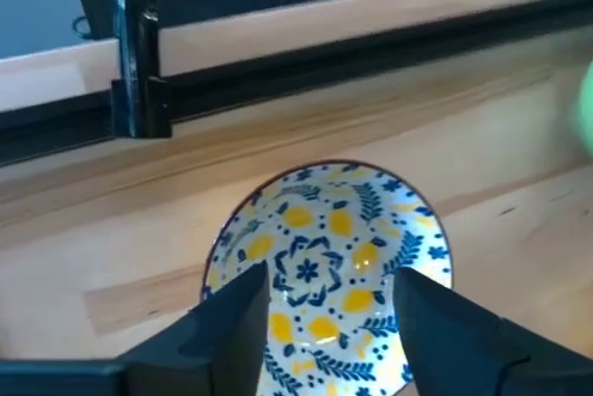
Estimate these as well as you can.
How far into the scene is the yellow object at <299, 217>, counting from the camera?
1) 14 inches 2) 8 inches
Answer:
2
